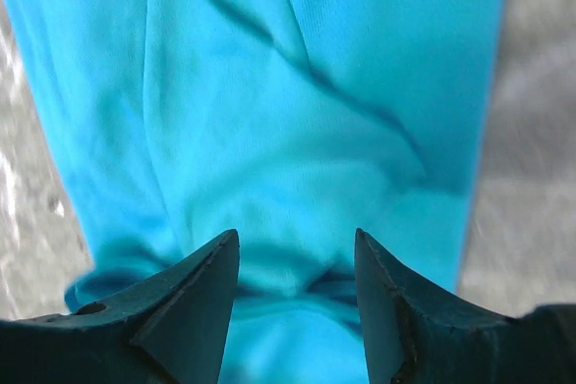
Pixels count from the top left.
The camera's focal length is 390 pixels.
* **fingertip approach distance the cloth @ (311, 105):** 5.3 centimeters
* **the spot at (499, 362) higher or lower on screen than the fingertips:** lower
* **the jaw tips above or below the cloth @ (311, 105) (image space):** below
